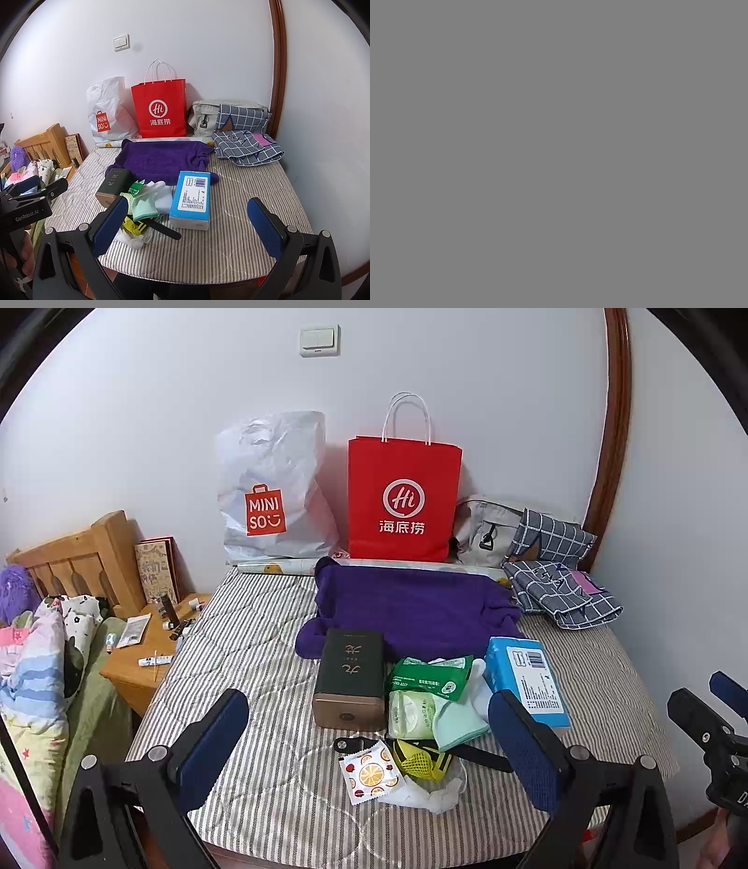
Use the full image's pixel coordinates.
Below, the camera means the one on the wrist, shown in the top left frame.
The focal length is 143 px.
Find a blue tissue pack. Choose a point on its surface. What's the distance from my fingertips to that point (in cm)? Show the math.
Where the fingertips would meet: at (189, 196), depth ≈ 12.9 cm
Blue tissue pack: at (191, 199), depth ≈ 33.1 cm
Ahead = object depth - fingertip depth = 33.1 - 12.9 = 20.2 cm
Right of the fingertips ≈ 0.6 cm
Down from the fingertips ≈ 6.7 cm
Total distance = √(ahead² + right² + down²) = √(20.2² + 0.6² + 6.7²) = 21.3 cm
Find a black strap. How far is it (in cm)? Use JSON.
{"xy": [165, 228], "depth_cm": 32.3}
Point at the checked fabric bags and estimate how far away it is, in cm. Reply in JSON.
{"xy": [245, 145], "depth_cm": 53.8}
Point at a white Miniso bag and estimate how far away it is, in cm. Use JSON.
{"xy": [107, 115], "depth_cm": 56.2}
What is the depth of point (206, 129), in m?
0.636
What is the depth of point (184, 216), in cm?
29.5
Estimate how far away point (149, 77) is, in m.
0.621
